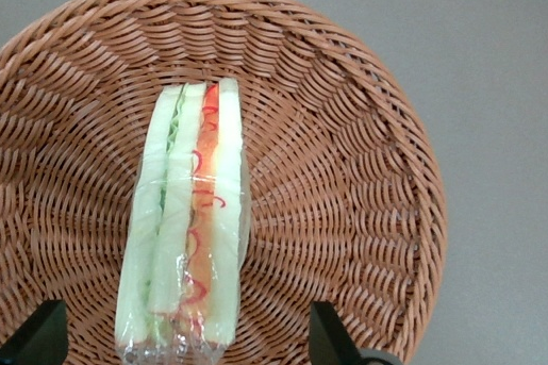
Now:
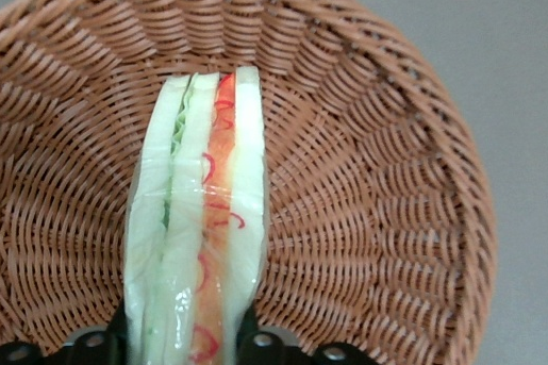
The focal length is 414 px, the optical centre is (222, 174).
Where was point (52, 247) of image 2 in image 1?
[69, 227]
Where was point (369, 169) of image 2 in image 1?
[343, 158]
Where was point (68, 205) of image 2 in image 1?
[83, 191]
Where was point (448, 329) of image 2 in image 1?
[408, 294]
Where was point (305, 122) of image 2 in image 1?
[287, 118]
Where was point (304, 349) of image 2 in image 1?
[288, 316]
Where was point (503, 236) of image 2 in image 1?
[464, 218]
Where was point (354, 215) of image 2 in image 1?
[330, 198]
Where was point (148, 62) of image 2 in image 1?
[151, 67]
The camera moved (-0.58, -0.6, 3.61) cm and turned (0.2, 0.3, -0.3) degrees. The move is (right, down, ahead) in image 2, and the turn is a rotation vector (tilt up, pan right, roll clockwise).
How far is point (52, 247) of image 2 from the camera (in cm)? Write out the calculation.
Match in image 1: (69, 227)
Lens distortion: small
Without the rotation = (69, 227) rotated by (-0.2, -0.3, 0.3) degrees = (66, 228)
Disparity in y = 228 - 247 = -19 px
Pixels from centre = 228 - 174 = 54 px
Depth = (focal length * move down - pixels from centre * move ahead) / disparity = (414 * (-0.6) - 54 * 3.61) / (-19) = (-248.4 - 194.94) / (-19) = -443.34 / (-19) = 23.3 cm
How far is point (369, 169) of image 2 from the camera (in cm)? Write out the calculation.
Match in image 1: (343, 158)
Lens distortion: small
Without the rotation = (343, 158) rotated by (-0.2, -0.3, 0.3) degrees = (341, 160)
Disparity in x = 341 - 369 = -28 px
Pixels from centre = 341 - 222 = 119 px
Depth = (focal length * move right - pixels from centre * move ahead) / disparity = (414 * (-0.58) - 119 * 3.61) / (-28) = (-240.12 - 429.59) / (-28) = -669.71 / (-28) = 23.9 cm
